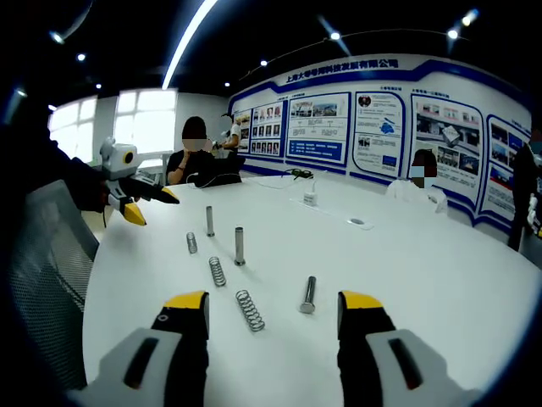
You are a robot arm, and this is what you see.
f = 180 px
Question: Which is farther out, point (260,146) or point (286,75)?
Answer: point (260,146)

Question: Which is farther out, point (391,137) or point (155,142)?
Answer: point (155,142)

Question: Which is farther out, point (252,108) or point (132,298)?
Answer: point (252,108)

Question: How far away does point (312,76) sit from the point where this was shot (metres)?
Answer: 2.24 m

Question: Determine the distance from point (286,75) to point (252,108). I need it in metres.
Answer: 1.21 m

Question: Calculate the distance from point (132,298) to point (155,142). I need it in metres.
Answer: 4.77 m

